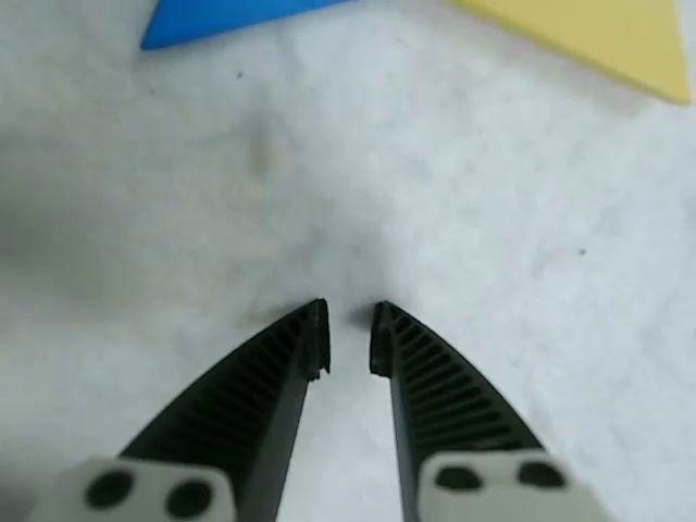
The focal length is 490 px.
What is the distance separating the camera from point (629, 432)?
137 mm

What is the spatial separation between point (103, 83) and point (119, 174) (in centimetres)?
1.9

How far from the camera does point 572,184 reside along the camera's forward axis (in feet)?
0.37

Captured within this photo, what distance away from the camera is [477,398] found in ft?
0.30

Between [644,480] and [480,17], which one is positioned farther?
[644,480]

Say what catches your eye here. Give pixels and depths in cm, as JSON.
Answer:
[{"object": "yellow triangle", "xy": [576, 33], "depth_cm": 9.6}, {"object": "light blue triangle", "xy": [218, 16], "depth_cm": 9.5}]

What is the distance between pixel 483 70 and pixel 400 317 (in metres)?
0.06

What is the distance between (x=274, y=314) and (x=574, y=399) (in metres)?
0.08

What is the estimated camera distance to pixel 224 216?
0.11 meters

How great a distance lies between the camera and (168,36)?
9.7 cm

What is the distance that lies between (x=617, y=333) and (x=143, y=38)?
13.0cm

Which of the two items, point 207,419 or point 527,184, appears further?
point 527,184

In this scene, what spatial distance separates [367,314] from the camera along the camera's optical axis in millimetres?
123

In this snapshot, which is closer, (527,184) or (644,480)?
(527,184)

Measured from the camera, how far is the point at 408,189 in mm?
113

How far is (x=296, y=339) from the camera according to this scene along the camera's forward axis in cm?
11.1

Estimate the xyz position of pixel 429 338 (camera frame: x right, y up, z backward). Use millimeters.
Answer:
(16, -18, -112)

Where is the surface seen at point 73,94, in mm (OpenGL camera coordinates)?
(-60, 35, -104)
